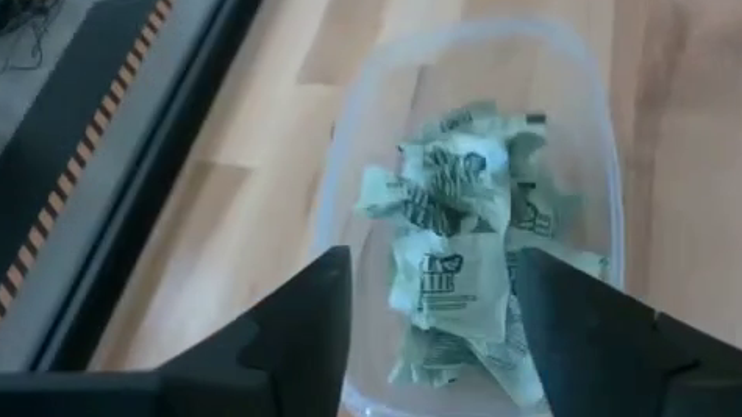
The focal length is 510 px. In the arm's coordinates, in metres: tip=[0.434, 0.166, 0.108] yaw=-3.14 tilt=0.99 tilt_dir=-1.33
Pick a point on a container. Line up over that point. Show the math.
Container: at (516, 61)
Where the gripper would land: (488, 341)
Error right in the picture ≈ 0.023 m
Error up in the picture ≈ 0.135 m
Picture right, in the arm's axes = (cos(yaw), sin(yaw)) = (cos(-3.14), sin(-3.14)) = (-1.000, -0.002)
Picture up, in the arm's axes = (-sin(yaw), cos(yaw)) = (0.002, -1.000)
Move = error right × picture right + error up × picture up = 0.023 × (-1.000, -0.002) + 0.135 × (0.002, -1.000) = (-0.023, -0.135) m
Goal = tip + move = (0.434, 0.166) + (-0.023, -0.135) = (0.411, 0.031) m
Length of the move = √((-0.023)² + (-0.135)²) = 0.137 m
Lined up before moving (within 0.02 m)? 0.137 ≥ 0.02, so no
